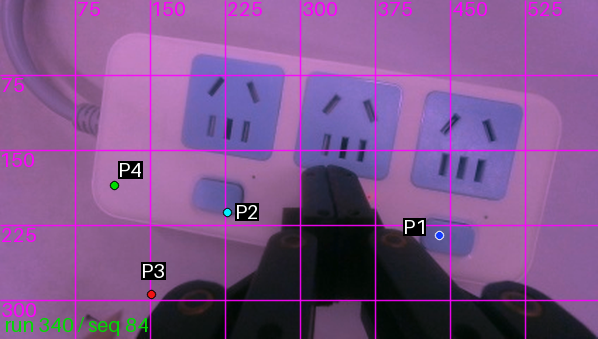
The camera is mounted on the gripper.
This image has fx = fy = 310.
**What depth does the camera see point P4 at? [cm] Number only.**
11.4

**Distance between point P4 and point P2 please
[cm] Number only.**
4.4

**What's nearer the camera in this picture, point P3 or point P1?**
point P1

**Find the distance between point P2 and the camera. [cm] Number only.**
11.1

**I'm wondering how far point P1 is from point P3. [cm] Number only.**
13.2

